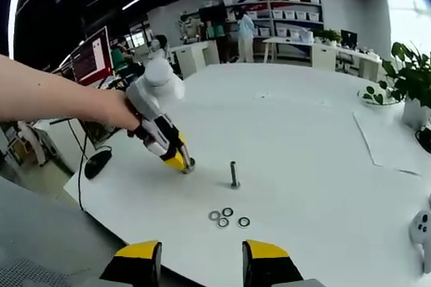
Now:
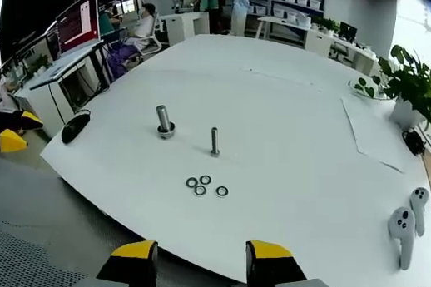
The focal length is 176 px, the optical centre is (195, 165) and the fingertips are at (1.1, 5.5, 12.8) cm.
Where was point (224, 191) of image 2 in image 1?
[246, 222]
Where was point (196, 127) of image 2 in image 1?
[216, 161]
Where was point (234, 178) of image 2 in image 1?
[254, 207]
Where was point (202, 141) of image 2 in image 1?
[222, 175]
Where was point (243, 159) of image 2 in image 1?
[262, 188]
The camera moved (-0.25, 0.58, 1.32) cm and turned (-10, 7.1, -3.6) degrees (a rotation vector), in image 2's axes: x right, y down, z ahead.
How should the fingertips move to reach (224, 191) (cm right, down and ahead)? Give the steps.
Match in image 1: (246, 222)
Lens distortion: small
Corrected for the turn = (246, 222) rotated by (10, -7.1, 3.6) degrees = (219, 191)
Shift in x = 219 - 224 = -5 px, too small to triangulate
Depth by eye ~ 26.6 cm
Right of the camera = (x - centre x) * depth / focal length = (224 - 195) * 26.6 / 176 = 4.4 cm
Down from the camera = (y - centre y) * depth / focal length = (191 - 165) * 26.6 / 176 = 3.9 cm
Offset = (right, down, depth) - fingertips = (4.4, 3.9, 26.6) - (1.1, 5.5, 12.8) = (3.3, -1.6, 13.8) cm
Between the fingers? no
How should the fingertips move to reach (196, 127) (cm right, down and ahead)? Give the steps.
Match in image 1: (216, 161)
Lens distortion: small
Corrected for the turn = (216, 161) rotated by (10, -7.1, 3.6) degrees = (195, 131)
Shift in y = 131 - 127 = 4 px, too small to triangulate
Depth by eye ~ 36.1 cm
Right of the camera = (x - centre x) * depth / focal length = (196 - 195) * 36.1 / 176 = 0.2 cm
Down from the camera = (y - centre y) * depth / focal length = (127 - 165) * 36.1 / 176 = -7.8 cm
Offset = (right, down, depth) - fingertips = (0.2, -7.8, 36.1) - (1.1, 5.5, 12.8) = (-0.9, -13.3, 23.3) cm
Between the fingers? no
